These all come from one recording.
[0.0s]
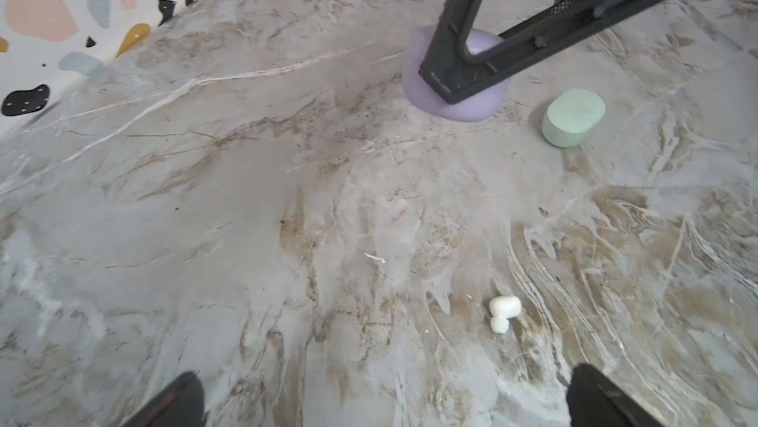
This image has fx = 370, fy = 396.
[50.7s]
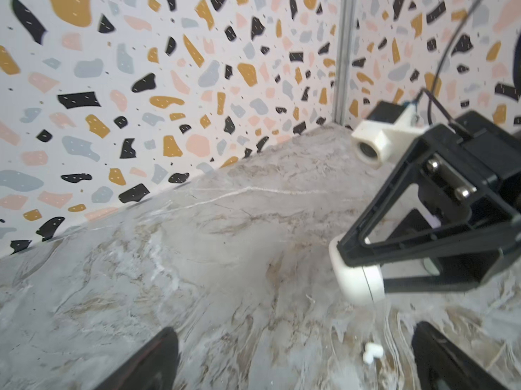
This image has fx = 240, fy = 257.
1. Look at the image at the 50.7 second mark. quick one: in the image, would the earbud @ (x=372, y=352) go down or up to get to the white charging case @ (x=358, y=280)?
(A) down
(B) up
B
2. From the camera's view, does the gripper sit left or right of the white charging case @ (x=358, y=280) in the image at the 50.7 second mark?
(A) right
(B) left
B
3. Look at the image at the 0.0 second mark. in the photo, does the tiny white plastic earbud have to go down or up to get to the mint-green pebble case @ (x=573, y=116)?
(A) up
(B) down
A
